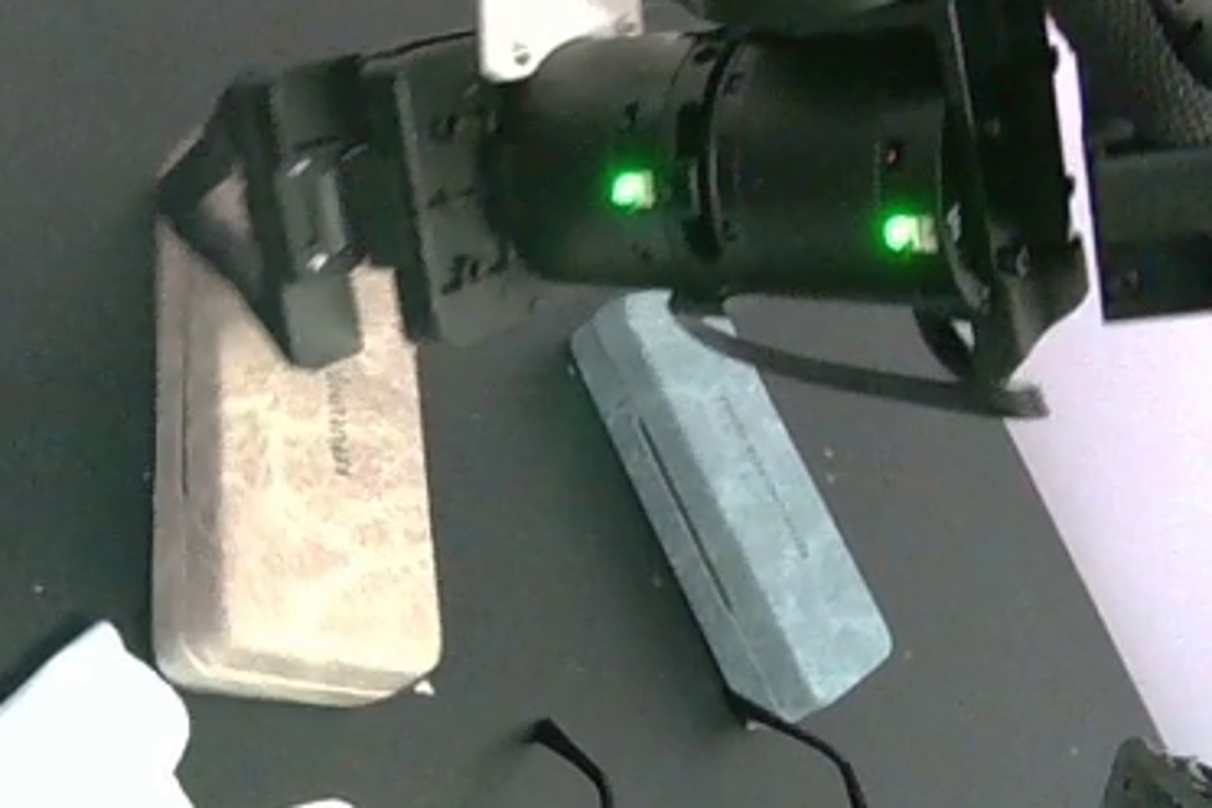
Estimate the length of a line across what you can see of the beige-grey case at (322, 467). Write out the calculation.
Physical size ~ 7.0 cm
Edge pixels: (158, 467), (425, 467)
Apparent size = 425 - 158 = 267 px
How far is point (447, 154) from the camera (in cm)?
27.6
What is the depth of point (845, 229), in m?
0.232
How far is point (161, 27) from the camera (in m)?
0.408
